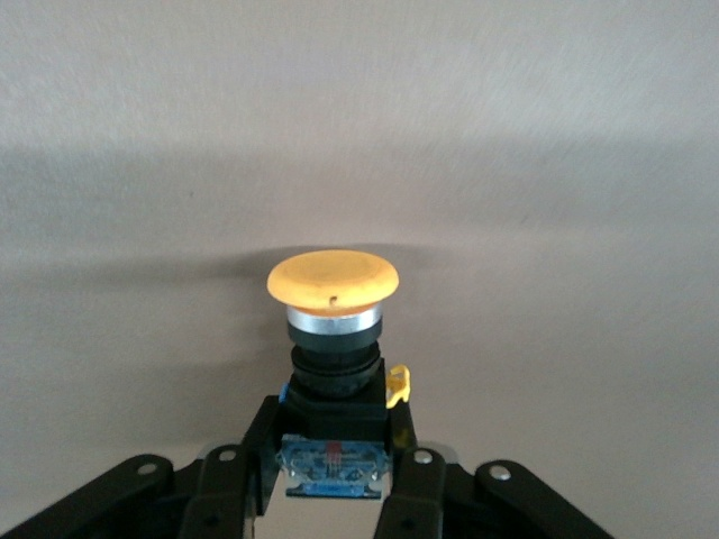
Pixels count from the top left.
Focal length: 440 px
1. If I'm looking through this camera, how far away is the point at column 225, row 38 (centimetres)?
13.6
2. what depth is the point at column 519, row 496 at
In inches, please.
3.9
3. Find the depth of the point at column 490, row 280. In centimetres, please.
16.7
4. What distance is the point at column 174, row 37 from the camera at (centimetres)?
13.5
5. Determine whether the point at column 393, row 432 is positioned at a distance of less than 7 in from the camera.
Yes
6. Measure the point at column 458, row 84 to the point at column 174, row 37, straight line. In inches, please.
3.6
